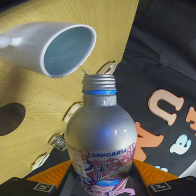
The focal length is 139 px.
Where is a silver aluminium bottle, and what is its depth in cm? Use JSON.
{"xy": [100, 134], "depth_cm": 8.6}
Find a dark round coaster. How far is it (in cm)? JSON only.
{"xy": [7, 119], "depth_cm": 24.8}
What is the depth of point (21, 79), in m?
0.207
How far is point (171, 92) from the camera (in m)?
1.034
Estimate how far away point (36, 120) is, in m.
0.428
